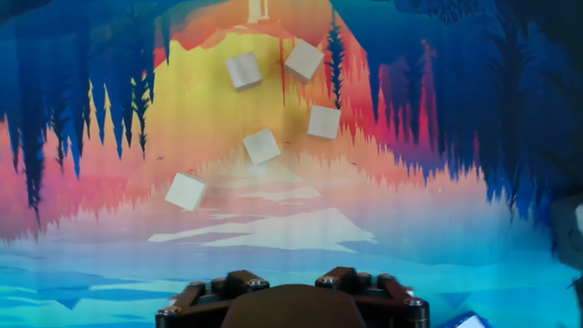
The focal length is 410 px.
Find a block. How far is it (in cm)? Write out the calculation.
Position in the image: (306, 57)
Endpoints: (294, 76), (313, 46)
Apparent size = √((313 − 294)² + (76 − 46)²) = 36 px
Actual size ≈ 3.5 cm
Distance = focal length × actual size / apparent size = 410 × 3.5 / 36 = 39.9 cm
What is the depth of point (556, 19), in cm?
45.8
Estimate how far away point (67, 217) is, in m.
0.436
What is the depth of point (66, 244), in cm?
43.7
